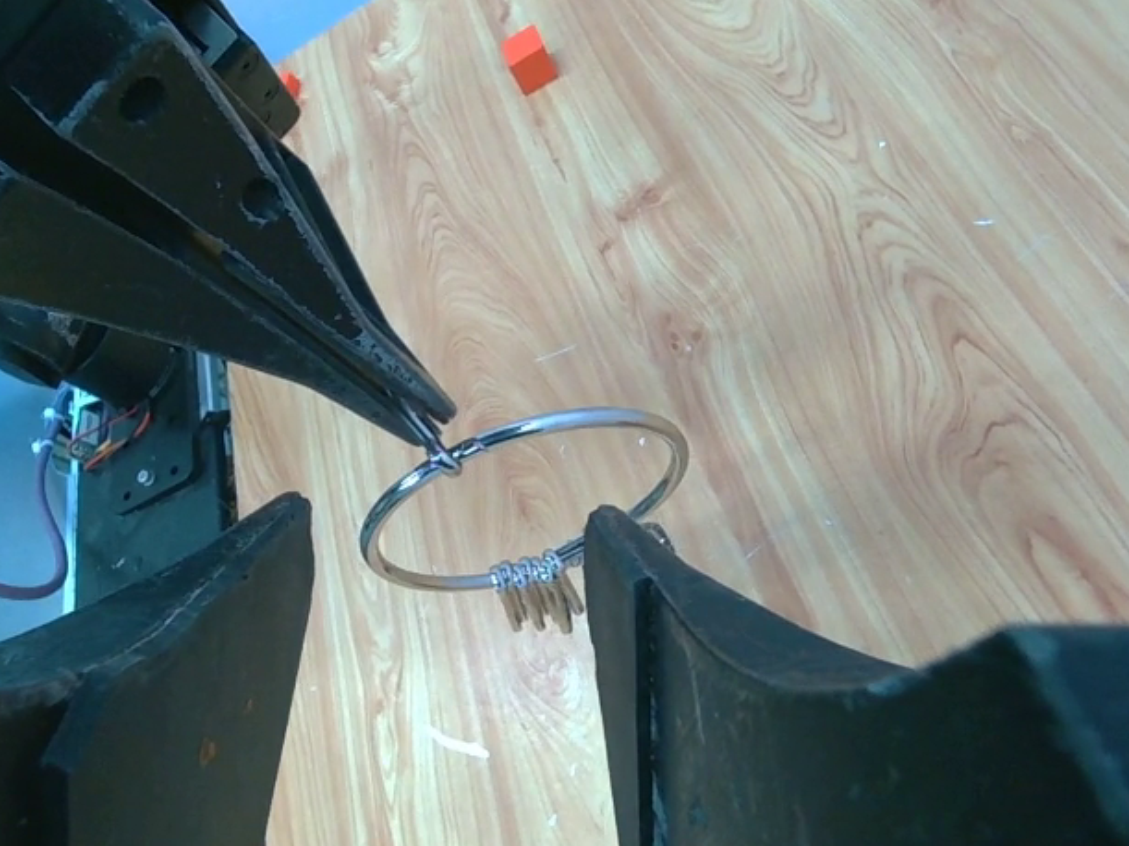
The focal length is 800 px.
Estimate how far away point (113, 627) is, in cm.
8.7
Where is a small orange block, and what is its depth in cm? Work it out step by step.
Pixel: (529, 56)
Edge pixels: (515, 34), (543, 86)
Apparent size = √((543 − 515)² + (86 − 34)²) = 59 px
Physical size ≈ 3.5 cm
Depth = focal length × physical size ÷ apparent size = 800 × 3.5 ÷ 59 = 47.5 cm
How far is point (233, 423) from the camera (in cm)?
50.2
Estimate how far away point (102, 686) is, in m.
0.068
